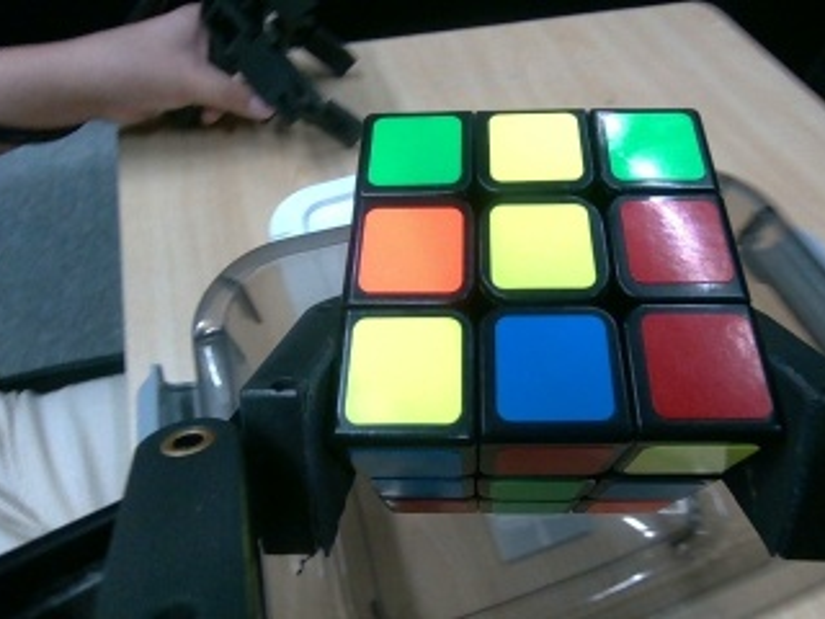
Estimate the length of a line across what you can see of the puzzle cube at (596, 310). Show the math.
True size ~ 5.5 cm
Edge pixels: (346, 310), (748, 310)
Size in pixels = 748 - 346 = 402 px
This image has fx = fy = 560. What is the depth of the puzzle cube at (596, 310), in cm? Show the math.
Distance from the camera = focal length * true size / size in pixels = 560 * 5.5 / 402 = 7.7 cm
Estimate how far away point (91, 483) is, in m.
0.34
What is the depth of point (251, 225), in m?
0.38
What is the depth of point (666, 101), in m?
0.51
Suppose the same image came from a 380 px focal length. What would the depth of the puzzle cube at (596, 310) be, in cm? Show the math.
Distance from the camera = focal length * true size / size in pixels = 380 * 5.5 / 402 = 5.2 cm
